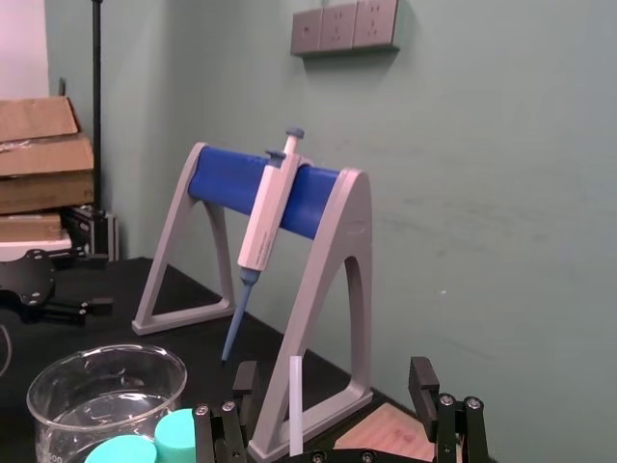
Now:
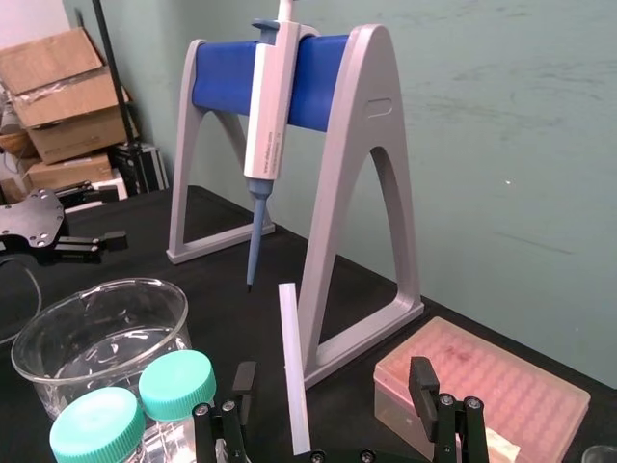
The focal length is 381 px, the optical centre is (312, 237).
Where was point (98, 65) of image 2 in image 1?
[73, 131]
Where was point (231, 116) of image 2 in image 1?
[218, 207]
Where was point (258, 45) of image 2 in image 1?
[267, 166]
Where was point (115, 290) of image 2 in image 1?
[116, 353]
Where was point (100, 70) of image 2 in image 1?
[74, 136]
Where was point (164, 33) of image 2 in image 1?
[148, 116]
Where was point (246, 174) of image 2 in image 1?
[240, 263]
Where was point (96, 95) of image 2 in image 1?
[64, 157]
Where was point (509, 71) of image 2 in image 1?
[447, 203]
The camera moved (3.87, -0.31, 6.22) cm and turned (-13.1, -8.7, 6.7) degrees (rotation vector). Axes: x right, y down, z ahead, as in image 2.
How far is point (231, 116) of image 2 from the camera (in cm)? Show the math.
In image 1: (218, 207)
Lens distortion: small
With the camera's turn undone = (218, 207) rotated by (13.1, 8.7, -6.7) degrees = (267, 126)
Disparity in x = 267 - 231 = 36 px
Pixels from centre = 267 - 312 = -45 px
Depth = (focal length × move right - pixels from centre × move ahead) / disparity = (381 × 3.87 - (-45) × 6.22) / 36 = (1474.47 - (-279.9)) / 36 = 1754.37 / 36 = 48.7 cm
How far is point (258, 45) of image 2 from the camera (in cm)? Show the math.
In image 1: (267, 166)
Lens distortion: small
With the camera's turn undone = (267, 166) rotated by (13.1, 8.7, -6.7) degrees = (310, 74)
Disparity in x = 310 - 258 = 52 px
Pixels from centre = 310 - 312 = -2 px
Depth = (focal length × move right - pixels from centre × move ahead) / disparity = (381 × 3.87 - (-2) × 6.22) / 52 = (1474.47 - (-12.44)) / 52 = 1486.91 / 52 = 28.6 cm
